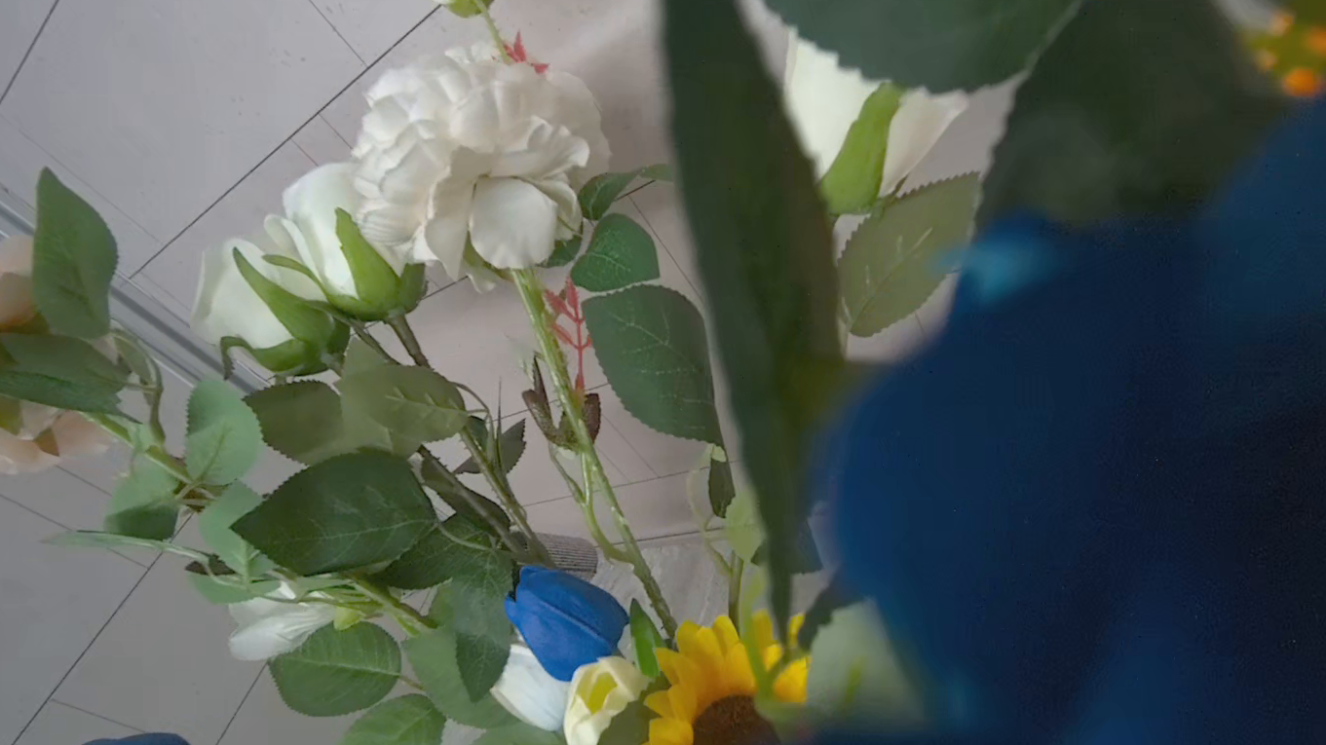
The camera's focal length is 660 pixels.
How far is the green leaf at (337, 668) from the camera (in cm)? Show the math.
True size: about 3.8 cm
Edges: (322, 629), (354, 711)
Size in the image = sqrt((354 - 322)^2 + (711 - 629)^2) = 88 px
Distance = focal length * true size / size in the image = 660 * 3.8 / 88 = 28.5 cm
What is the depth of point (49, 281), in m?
0.22
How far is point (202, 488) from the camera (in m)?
0.25
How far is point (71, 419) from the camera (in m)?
0.28
